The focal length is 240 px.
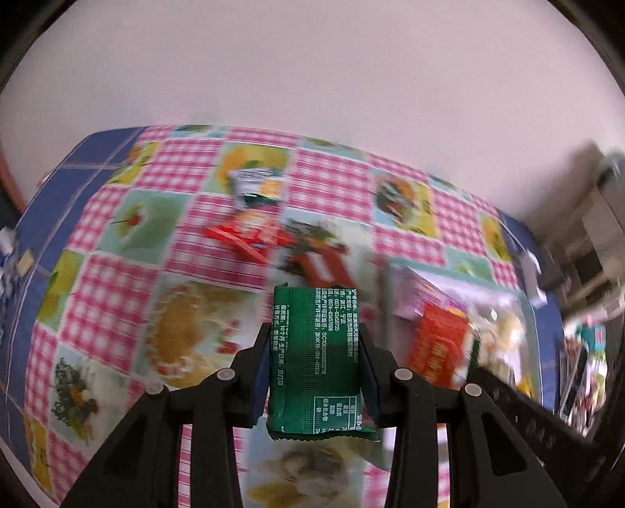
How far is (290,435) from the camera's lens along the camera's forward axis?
8.5 centimetres

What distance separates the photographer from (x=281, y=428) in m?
0.084

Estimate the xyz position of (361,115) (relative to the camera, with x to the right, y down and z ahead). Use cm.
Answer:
(8.4, -25.6, 33.7)

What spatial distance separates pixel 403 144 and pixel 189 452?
52.8cm

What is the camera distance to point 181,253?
245 mm

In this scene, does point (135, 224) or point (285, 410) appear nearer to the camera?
point (285, 410)

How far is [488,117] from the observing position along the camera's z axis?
0.278 meters

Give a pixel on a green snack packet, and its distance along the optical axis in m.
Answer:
(315, 360), 0.096 m

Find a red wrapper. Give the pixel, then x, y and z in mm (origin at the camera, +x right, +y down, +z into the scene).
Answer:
(250, 238), at (-57, -28, 221)

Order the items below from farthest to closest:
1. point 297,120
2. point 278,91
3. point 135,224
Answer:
1. point 297,120
2. point 278,91
3. point 135,224

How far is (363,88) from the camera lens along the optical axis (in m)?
0.296

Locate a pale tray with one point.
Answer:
(524, 301)

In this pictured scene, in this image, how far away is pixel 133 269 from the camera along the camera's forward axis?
0.222 metres

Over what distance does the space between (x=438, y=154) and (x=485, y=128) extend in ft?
0.383

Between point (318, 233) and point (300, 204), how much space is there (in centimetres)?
5.1

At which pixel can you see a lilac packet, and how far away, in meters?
(414, 297), 0.235 meters

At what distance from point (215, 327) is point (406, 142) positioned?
41.6cm

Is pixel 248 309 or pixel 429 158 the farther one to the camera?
pixel 429 158

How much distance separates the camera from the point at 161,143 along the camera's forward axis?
1.069 feet

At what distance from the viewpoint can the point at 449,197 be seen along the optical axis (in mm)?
386

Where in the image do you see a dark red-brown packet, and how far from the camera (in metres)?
(324,265), 0.245 metres

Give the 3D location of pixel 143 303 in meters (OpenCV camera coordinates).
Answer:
(-0.178, 0.037, 0.208)
